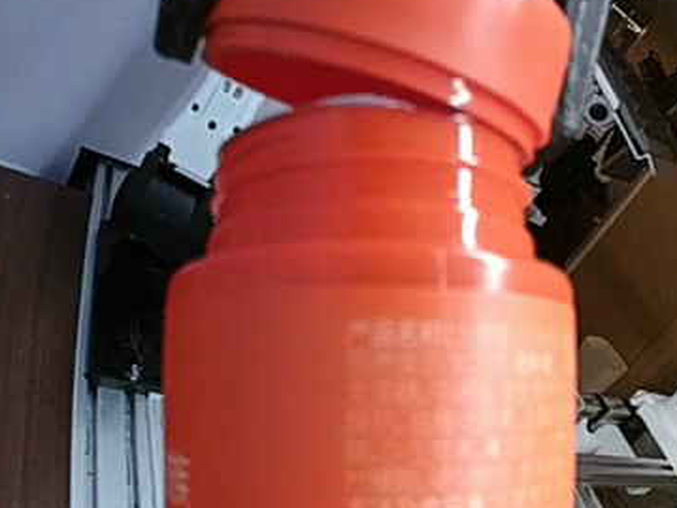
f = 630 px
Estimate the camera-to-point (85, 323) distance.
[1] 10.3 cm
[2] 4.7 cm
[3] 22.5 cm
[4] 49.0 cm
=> 4
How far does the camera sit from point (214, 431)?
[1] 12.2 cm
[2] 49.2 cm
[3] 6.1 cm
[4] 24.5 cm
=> 3
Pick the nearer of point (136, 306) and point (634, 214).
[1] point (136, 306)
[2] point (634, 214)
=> 1
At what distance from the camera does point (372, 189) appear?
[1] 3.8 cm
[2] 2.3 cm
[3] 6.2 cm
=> 3
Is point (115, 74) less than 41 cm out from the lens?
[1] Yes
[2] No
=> 2
